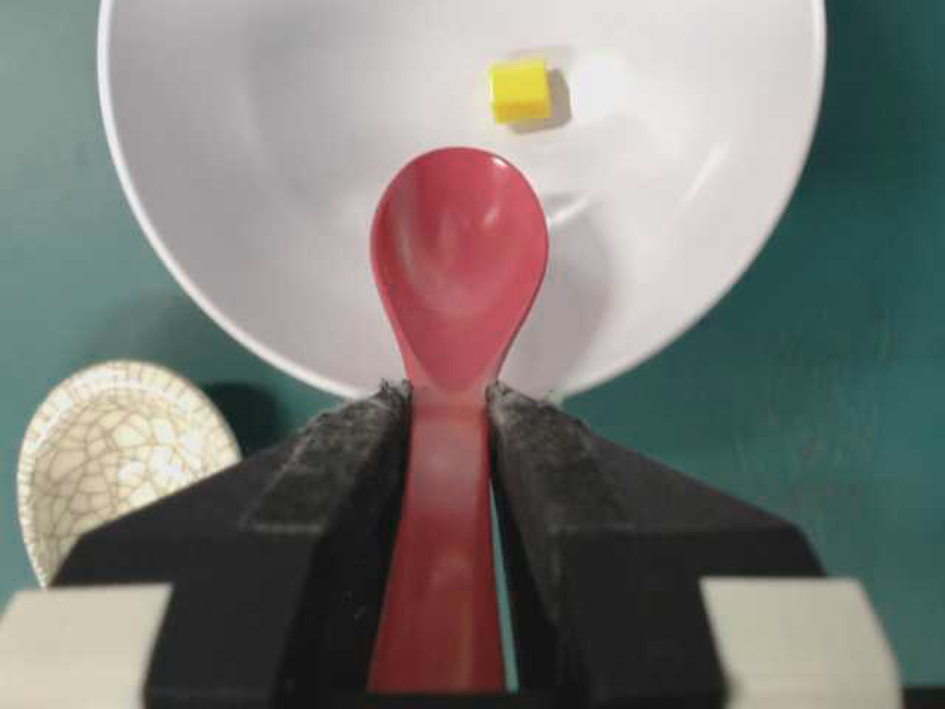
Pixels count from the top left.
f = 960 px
**Width across the block, please. Report lengths in mm. Answer in JSON.**
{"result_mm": 14}

**What's the spatial distance between the bowl near (x=238, y=177) and the block near (x=519, y=90) (mm)? Answer in JSON.**
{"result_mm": 72}

**Which one is more distant from the lens: the spoon or the block? Answer in JSON.**
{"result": "block"}

**Let me know the depth of the bowl. Report lengths in mm. Answer in JSON.**
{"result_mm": 228}

